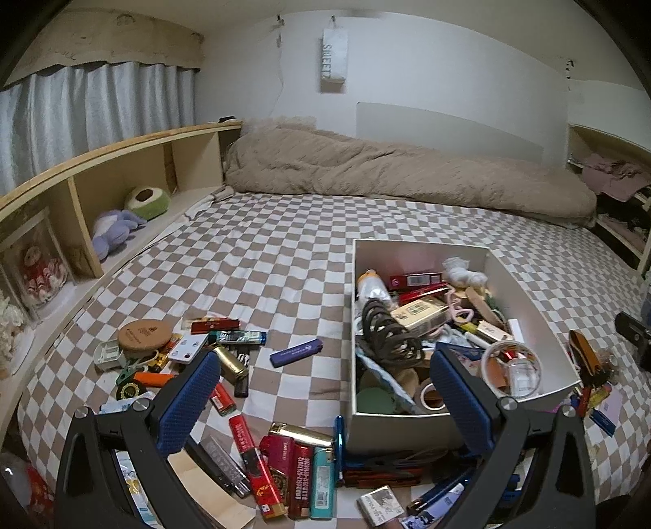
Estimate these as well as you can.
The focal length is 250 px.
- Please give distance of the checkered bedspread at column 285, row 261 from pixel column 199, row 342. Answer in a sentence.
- The estimated distance from pixel column 199, row 342 to the checkered bedspread at column 285, row 261 is 286 mm.
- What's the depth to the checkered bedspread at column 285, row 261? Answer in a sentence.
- The checkered bedspread at column 285, row 261 has a depth from the camera of 563 mm.
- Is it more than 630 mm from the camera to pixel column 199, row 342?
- no
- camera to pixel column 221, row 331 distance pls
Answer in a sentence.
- Looking through the camera, pixel column 221, row 331 is about 352 mm away.
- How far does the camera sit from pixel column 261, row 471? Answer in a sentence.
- The camera is separated from pixel column 261, row 471 by 185 mm.
